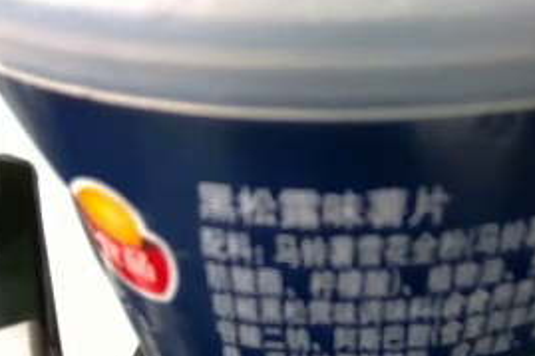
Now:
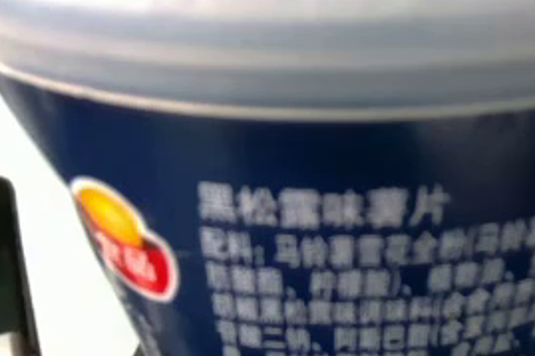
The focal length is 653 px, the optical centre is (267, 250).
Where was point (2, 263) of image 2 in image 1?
[23, 249]
